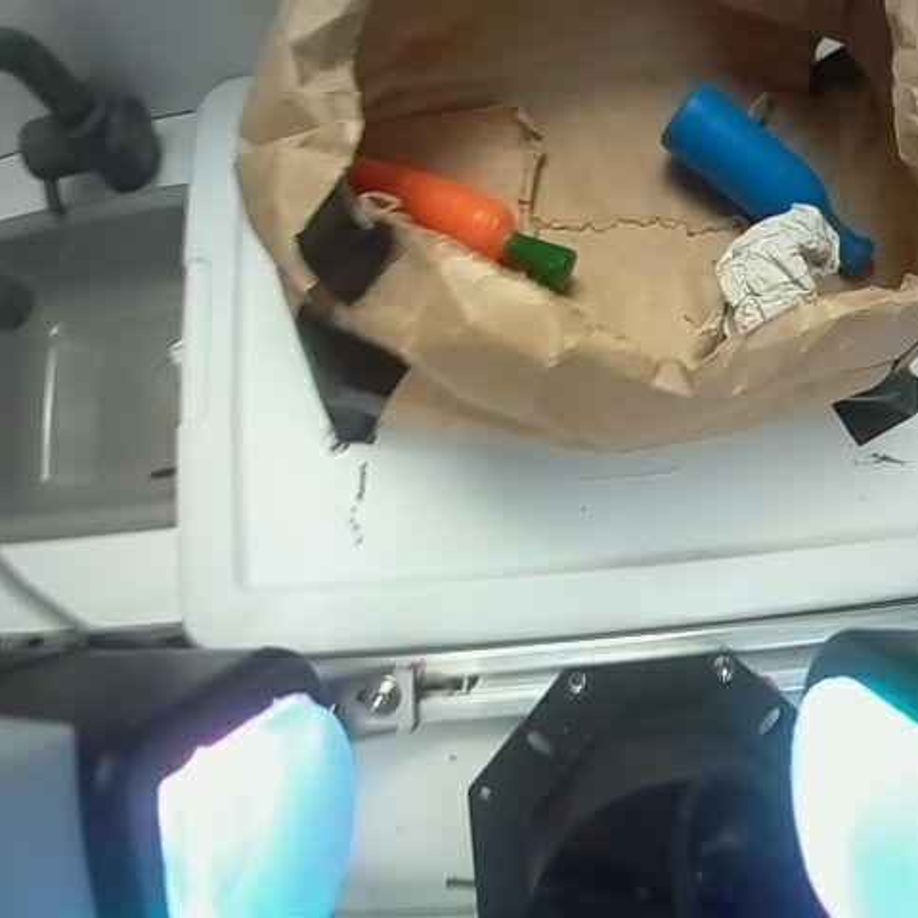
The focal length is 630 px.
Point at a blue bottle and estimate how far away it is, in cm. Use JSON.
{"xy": [714, 134], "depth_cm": 26.9}
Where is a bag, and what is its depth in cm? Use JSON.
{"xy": [538, 104], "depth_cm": 31.1}
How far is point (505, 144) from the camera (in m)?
0.304
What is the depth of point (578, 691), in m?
0.256
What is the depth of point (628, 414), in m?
0.175
